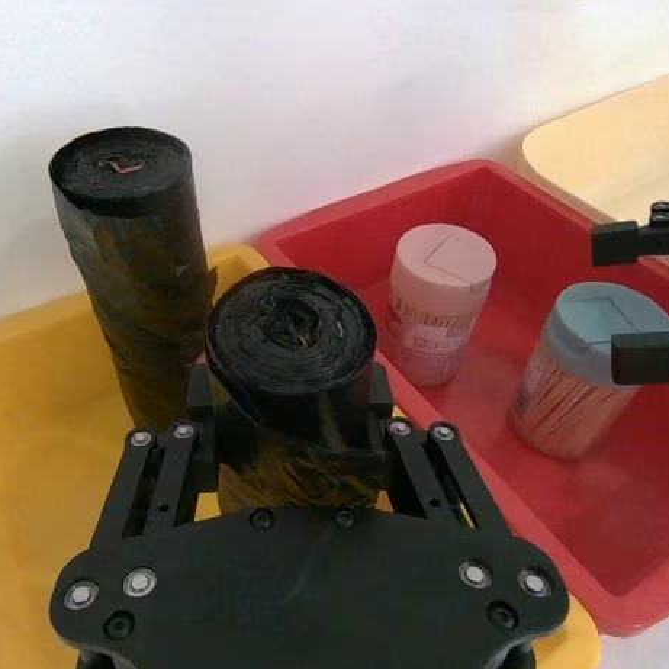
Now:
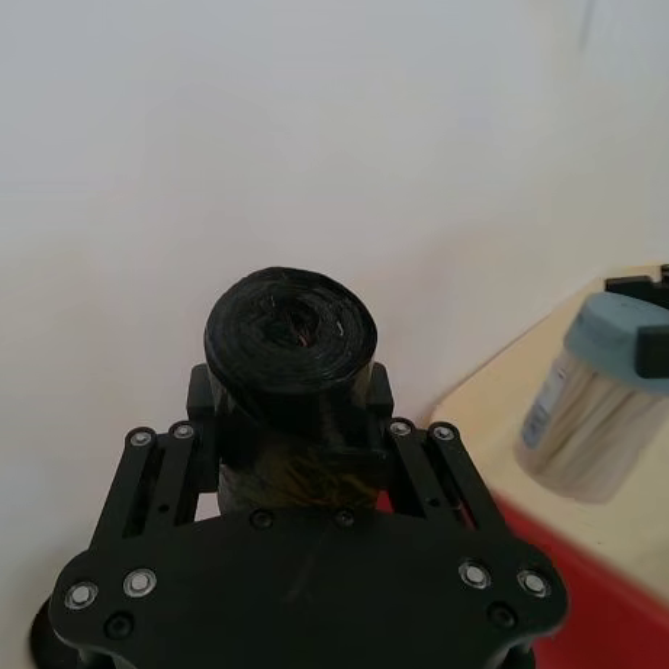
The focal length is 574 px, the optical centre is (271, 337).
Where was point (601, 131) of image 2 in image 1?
out of view
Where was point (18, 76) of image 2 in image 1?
out of view
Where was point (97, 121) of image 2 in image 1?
out of view
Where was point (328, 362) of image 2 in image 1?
moved
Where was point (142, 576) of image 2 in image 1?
on the gripper
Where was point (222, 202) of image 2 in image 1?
out of view
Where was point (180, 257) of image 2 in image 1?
out of view
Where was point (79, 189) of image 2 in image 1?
out of view
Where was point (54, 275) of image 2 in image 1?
out of view
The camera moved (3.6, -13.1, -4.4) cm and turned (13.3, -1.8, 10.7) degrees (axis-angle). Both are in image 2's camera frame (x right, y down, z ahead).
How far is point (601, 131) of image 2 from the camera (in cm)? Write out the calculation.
Match in image 1: out of view, so can't triangulate
Depth ≈ 50.7 cm
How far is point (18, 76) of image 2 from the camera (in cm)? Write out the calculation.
Match in image 1: out of view, so can't triangulate
Depth ≈ 21.8 cm
